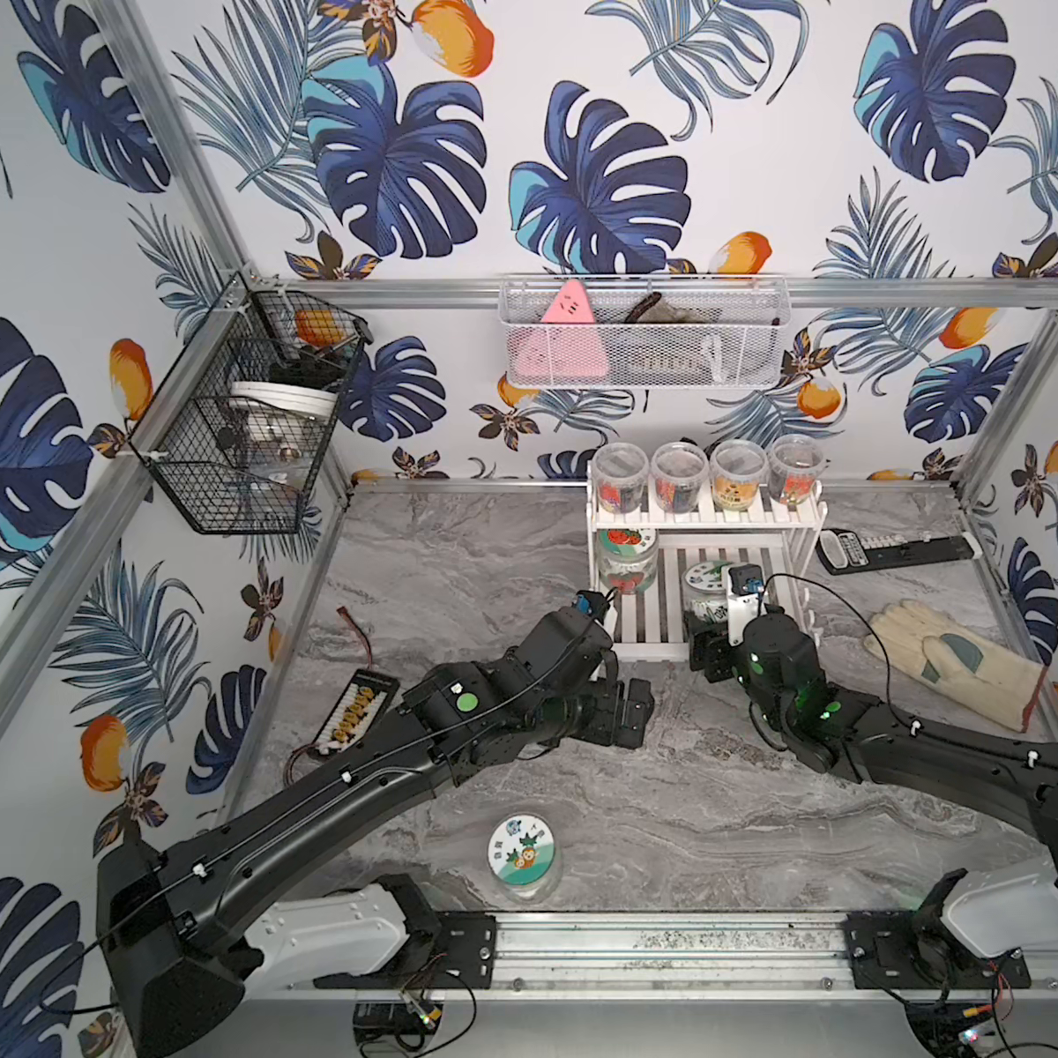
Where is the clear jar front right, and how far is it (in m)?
(739, 468), 0.792 m
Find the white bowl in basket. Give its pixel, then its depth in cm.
(292, 405), 80.9 cm
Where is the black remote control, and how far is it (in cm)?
(838, 550), 113.7 cm
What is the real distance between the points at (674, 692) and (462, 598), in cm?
38.0
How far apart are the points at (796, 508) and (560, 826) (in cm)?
51.1
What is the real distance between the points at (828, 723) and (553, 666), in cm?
29.0
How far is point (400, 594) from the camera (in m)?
1.093
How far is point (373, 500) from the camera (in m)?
1.226
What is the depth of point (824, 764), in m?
0.629
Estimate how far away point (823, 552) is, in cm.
113.1
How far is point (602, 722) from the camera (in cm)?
64.3
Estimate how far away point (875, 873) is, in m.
0.820
